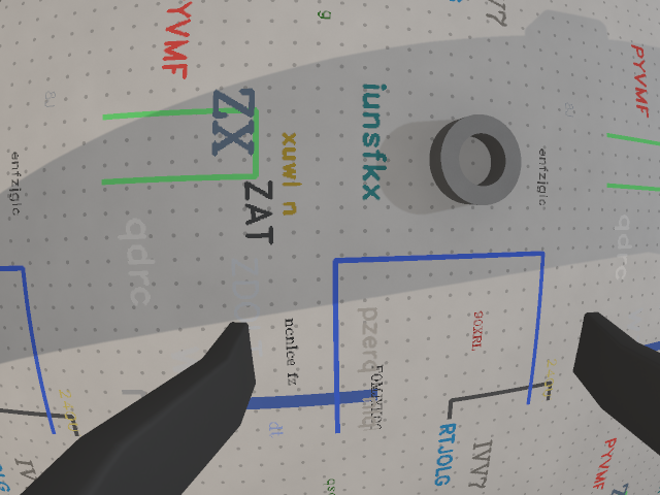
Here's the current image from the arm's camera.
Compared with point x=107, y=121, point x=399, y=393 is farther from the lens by 4.7 cm.
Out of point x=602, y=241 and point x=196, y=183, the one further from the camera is point x=602, y=241.
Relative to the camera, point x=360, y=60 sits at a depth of 25.1 cm.
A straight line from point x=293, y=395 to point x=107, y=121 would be 20.3 cm long.
